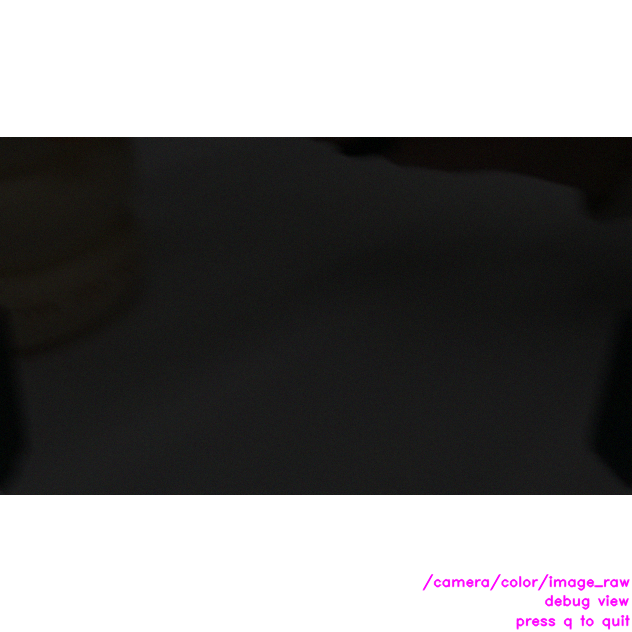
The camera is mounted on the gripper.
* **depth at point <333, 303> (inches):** 10.0
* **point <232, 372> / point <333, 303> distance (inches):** 2.3
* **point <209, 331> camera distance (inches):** 9.1
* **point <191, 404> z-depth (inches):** 7.8
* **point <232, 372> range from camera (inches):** 8.4
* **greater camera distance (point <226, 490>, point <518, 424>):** point <518, 424>
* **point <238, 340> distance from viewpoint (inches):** 9.0
